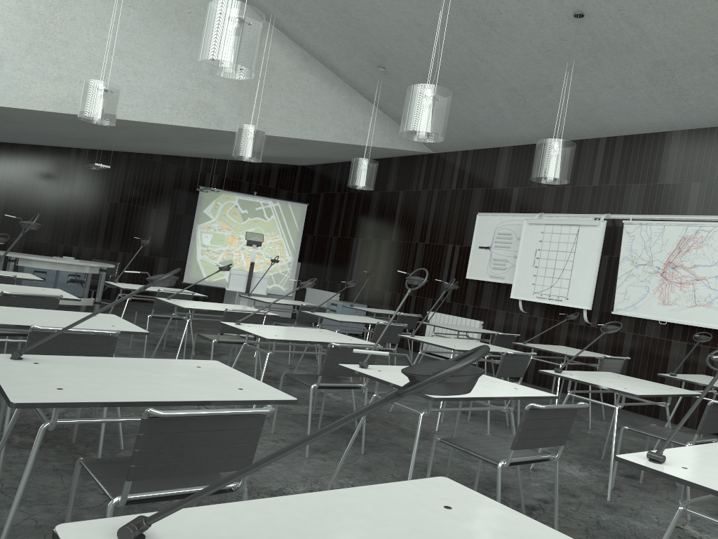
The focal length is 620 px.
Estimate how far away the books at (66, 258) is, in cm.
848.2
